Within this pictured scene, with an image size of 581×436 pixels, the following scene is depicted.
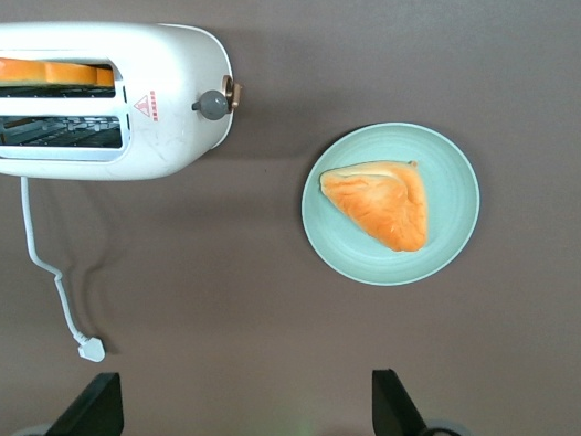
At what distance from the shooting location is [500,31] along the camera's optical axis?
17.17 inches

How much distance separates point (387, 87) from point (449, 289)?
0.265m

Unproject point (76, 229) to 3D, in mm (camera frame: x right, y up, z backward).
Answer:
(-292, -15, -570)

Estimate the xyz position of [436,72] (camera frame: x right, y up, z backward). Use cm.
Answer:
(15.5, 15.5, -45.6)

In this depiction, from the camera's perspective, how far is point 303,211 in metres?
0.506

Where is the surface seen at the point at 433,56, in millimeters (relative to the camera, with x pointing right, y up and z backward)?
(150, 169, -451)

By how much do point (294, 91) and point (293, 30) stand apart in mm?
63

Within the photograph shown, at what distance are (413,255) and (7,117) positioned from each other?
1.509ft

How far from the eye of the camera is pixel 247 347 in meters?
0.612

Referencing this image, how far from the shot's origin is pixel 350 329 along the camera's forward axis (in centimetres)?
58.4

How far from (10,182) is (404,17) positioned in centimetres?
53.0

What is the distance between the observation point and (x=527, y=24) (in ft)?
1.417

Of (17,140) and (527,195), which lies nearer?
(17,140)

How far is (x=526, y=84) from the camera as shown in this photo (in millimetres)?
452

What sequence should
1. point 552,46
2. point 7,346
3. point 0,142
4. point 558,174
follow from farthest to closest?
point 7,346 → point 558,174 → point 552,46 → point 0,142

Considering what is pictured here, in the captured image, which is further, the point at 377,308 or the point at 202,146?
the point at 377,308

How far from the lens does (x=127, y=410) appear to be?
68.2cm

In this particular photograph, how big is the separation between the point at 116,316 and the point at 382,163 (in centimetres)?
43.6

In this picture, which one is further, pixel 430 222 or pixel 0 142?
pixel 430 222

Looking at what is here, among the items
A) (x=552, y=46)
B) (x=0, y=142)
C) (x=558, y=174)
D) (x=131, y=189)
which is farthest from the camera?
(x=131, y=189)

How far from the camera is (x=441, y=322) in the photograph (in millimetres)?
565

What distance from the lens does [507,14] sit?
1.411 ft

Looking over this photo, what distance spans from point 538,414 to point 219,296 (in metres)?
0.478
